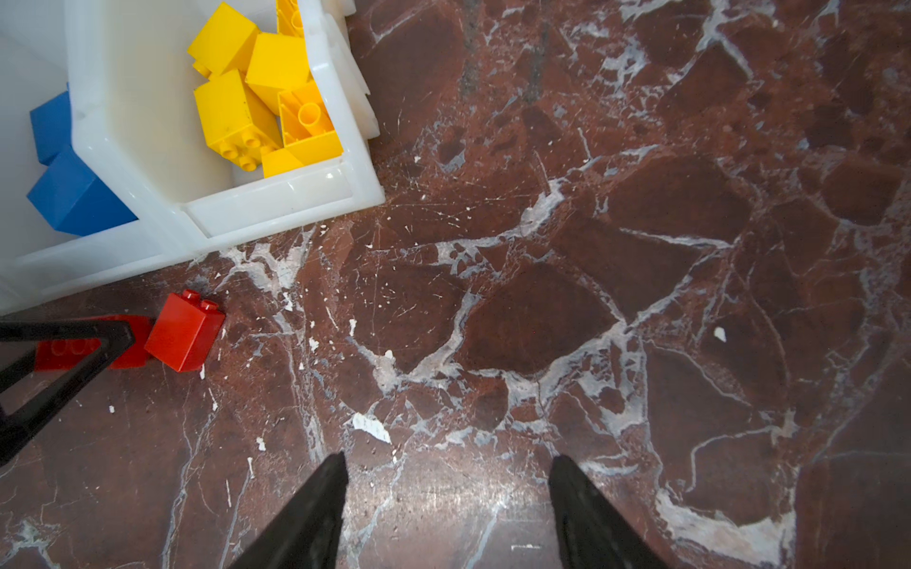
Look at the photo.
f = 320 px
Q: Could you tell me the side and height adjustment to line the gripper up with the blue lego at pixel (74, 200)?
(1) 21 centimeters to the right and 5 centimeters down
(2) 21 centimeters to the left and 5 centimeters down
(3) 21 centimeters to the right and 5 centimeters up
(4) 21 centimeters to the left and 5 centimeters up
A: (4)
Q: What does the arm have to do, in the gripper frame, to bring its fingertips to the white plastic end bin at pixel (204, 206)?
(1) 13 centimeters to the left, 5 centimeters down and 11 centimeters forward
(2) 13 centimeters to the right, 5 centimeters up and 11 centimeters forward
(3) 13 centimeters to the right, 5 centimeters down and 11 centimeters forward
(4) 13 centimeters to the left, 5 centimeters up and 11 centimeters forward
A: (4)
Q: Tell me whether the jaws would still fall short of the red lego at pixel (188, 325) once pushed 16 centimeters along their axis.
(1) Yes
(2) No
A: (2)
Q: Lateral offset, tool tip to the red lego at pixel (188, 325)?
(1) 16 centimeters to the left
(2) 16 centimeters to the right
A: (1)
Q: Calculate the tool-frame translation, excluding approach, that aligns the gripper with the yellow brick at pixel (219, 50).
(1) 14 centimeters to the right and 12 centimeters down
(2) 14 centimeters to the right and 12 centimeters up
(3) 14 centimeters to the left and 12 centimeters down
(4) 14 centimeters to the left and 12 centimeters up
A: (4)
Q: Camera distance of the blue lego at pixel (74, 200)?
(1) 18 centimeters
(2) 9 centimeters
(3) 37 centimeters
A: (1)
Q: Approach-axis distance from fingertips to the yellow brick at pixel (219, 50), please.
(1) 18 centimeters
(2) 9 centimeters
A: (1)
